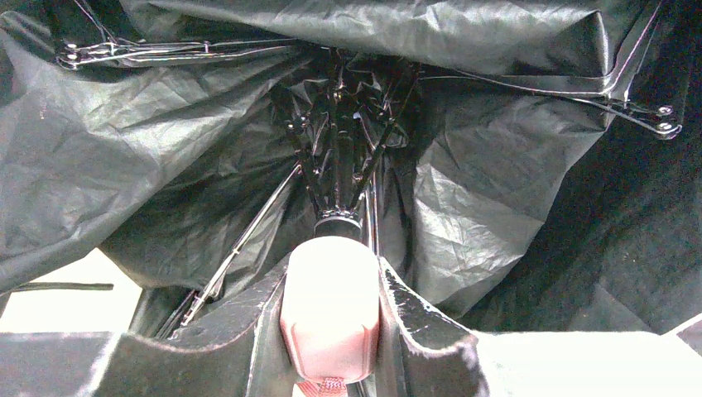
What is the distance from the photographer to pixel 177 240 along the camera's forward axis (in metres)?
0.213

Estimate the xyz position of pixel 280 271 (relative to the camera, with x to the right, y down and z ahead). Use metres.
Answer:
(-0.022, 0.021, 0.107)

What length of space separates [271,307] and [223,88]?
133 millimetres

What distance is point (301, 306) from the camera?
0.088 metres

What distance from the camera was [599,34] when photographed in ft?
0.475

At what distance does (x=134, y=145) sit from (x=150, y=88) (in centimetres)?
2.9

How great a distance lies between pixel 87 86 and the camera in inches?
6.45

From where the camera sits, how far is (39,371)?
3.0 centimetres

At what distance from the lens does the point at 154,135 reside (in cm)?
17.5

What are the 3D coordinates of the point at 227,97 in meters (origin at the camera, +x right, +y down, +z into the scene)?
(-0.065, -0.052, 0.181)

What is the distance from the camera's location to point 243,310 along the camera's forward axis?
3.01 inches

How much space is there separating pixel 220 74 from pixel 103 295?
8.64 inches

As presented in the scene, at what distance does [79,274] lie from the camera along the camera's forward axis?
275mm

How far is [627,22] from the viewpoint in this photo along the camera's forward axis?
0.146 m

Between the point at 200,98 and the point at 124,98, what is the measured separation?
1.37 inches

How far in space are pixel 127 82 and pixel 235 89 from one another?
4.9 cm

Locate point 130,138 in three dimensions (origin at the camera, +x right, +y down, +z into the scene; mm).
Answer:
(-110, -30, 173)
